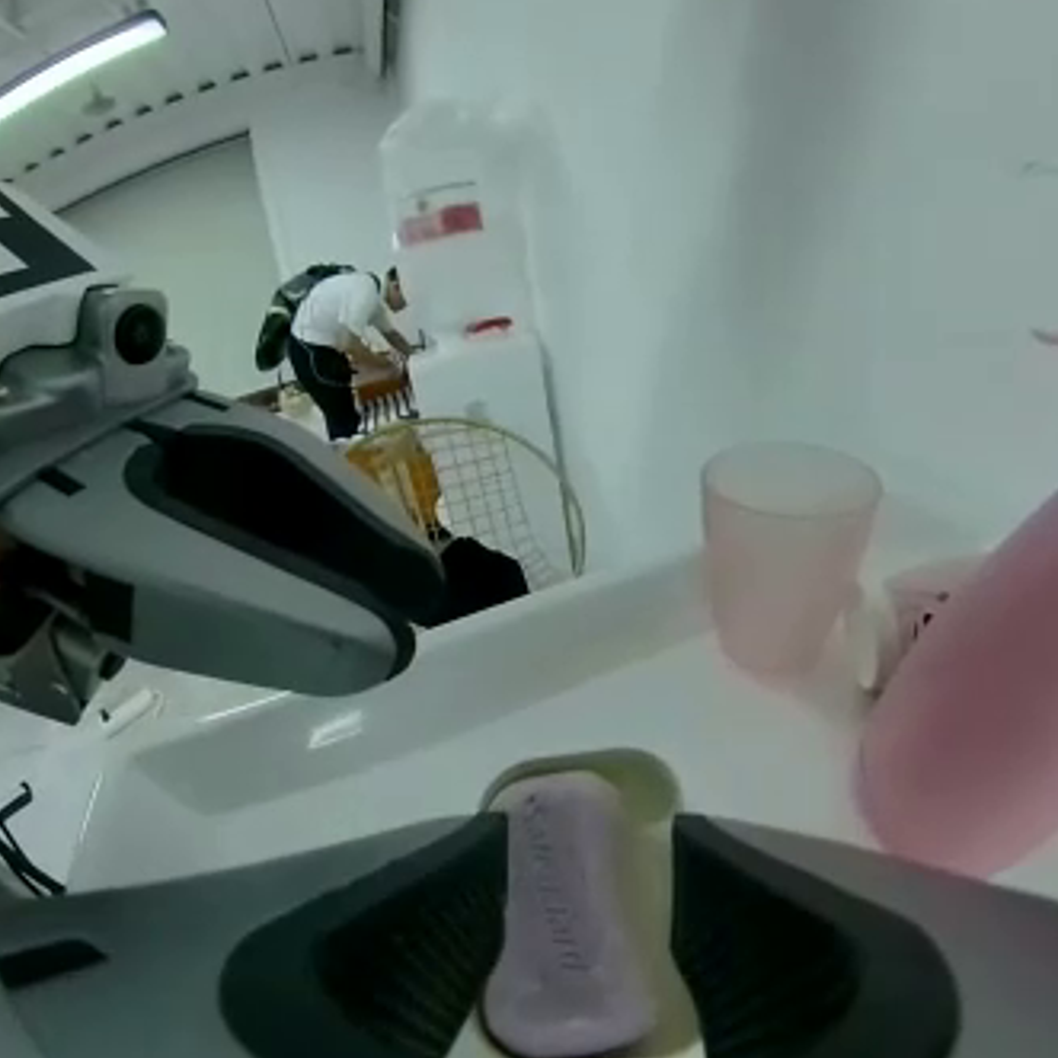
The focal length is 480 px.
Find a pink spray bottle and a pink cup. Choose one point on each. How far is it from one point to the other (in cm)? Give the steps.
Pink spray bottle: at (1008, 711), depth ≈ 10.3 cm
Pink cup: at (765, 567), depth ≈ 18.9 cm
Offset across the image ≈ 5.7 cm
Depth offset = 18.9 − 10.3 = 8.6 cm
Total distance = √(offset across the image² + depth offset²) = √(5.7² + 8.6²) = 10.3 cm
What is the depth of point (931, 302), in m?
0.232
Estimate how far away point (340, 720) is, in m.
0.225
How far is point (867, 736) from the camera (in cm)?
16.7
